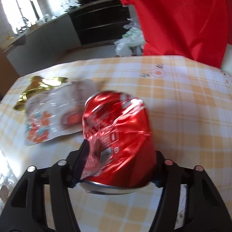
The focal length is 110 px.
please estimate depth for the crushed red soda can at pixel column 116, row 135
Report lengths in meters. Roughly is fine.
Close to 0.09 m.
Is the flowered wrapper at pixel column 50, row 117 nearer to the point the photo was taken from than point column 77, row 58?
Yes
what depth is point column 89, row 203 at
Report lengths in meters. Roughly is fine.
That's 0.10 m.
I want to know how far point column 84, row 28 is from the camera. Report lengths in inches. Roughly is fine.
Estimated at 50 in.
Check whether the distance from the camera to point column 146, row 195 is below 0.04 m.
No
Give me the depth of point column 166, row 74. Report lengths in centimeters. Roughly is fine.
It's 19 cm away.
